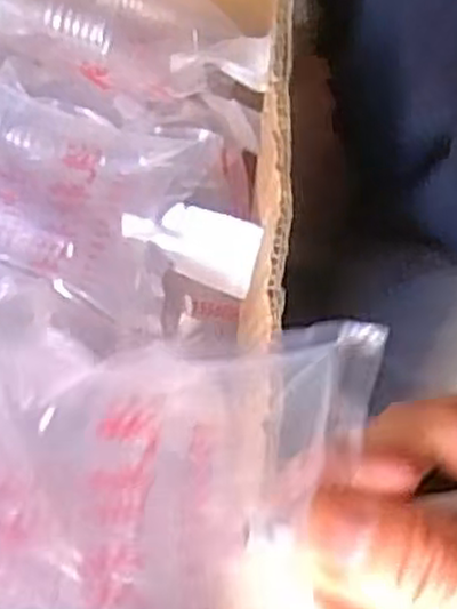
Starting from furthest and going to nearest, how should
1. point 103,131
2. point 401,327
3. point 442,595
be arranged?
point 401,327 → point 103,131 → point 442,595

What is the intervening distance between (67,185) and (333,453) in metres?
0.207

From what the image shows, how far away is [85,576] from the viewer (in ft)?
0.616

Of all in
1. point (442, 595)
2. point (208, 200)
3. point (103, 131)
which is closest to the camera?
point (442, 595)

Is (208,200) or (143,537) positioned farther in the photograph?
(208,200)

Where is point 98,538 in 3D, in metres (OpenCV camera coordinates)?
(-0.029, 0.051, 0.190)

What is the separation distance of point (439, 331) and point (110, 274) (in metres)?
0.294

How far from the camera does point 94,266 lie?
0.353m

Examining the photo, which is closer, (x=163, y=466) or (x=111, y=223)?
(x=163, y=466)

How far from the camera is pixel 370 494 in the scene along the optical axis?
0.188 metres

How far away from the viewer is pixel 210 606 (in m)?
0.192

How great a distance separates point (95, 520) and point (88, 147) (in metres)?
0.201

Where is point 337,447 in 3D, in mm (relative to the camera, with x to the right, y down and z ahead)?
(24, 31, 192)

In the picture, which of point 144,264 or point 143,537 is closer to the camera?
point 143,537

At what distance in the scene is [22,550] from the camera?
0.600 feet

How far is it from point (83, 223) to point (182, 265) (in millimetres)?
47

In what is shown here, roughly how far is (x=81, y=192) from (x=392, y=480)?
0.212m

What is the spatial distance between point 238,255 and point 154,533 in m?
0.162

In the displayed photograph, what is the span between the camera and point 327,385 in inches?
7.72

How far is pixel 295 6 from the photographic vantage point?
339 millimetres

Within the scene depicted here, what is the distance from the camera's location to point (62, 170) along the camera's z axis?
0.358 meters

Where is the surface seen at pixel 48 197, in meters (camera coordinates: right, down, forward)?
(-0.075, -0.045, 0.357)

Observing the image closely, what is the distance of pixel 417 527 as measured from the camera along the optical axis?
0.600 ft
